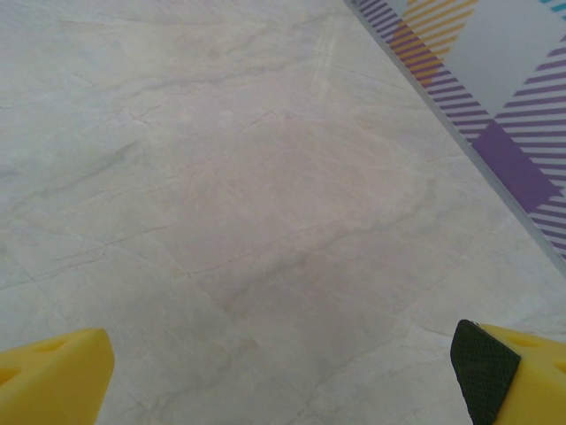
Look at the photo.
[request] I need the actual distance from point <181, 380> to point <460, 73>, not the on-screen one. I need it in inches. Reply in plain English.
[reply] The vector from point <181, 380> to point <460, 73> has a length of 14.6 in.
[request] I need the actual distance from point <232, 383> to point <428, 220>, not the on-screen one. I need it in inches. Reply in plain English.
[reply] The vector from point <232, 383> to point <428, 220> has a length of 6.3 in.
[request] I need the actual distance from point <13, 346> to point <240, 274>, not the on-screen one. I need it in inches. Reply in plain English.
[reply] The vector from point <13, 346> to point <240, 274> has a length of 4.3 in.
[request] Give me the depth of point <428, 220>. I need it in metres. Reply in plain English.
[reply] Point <428, 220> lies at roughly 0.231 m from the camera.
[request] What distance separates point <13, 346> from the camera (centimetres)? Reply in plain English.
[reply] In camera coordinates, point <13, 346> has a depth of 15.6 cm.
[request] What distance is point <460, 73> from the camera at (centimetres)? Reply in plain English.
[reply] Measured from the camera, point <460, 73> is 35.2 cm away.
